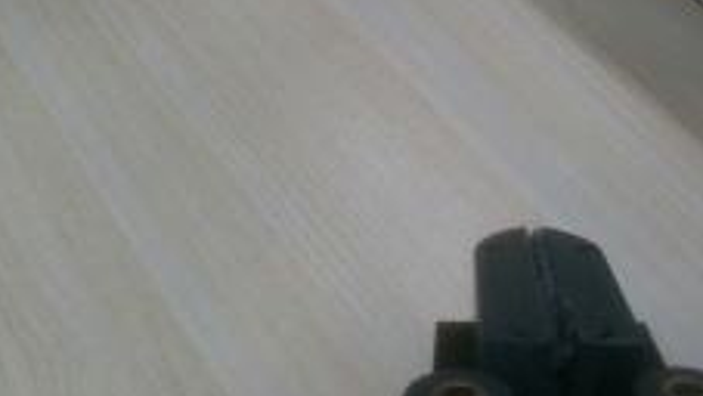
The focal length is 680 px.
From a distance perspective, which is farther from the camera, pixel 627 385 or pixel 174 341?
pixel 174 341

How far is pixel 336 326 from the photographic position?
0.154 m

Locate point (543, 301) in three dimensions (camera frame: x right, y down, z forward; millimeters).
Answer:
(25, 13, 84)

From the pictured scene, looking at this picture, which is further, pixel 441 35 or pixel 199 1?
pixel 199 1

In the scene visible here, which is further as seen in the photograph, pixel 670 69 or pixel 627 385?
pixel 670 69

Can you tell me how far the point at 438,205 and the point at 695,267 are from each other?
0.206 ft

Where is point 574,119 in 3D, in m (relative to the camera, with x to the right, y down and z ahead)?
(0.058, -0.021, 0.170)

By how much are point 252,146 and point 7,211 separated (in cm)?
6.2

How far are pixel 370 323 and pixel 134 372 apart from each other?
0.053 m

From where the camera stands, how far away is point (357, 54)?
193 millimetres

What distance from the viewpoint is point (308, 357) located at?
15.2cm

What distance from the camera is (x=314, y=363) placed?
0.151m

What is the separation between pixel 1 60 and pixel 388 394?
0.490ft

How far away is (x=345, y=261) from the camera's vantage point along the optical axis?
0.530 ft

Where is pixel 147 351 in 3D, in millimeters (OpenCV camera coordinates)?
(-45, 35, 159)

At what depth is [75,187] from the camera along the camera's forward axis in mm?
186

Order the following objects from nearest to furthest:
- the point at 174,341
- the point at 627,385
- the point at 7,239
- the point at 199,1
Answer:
the point at 627,385
the point at 174,341
the point at 7,239
the point at 199,1

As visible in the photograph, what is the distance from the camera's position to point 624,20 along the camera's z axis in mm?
184

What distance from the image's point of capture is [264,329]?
6.17 inches

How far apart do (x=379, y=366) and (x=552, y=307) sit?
0.231 ft

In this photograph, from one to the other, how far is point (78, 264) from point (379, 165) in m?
0.076

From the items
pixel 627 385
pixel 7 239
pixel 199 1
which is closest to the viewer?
pixel 627 385

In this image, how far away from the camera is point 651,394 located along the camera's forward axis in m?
0.065
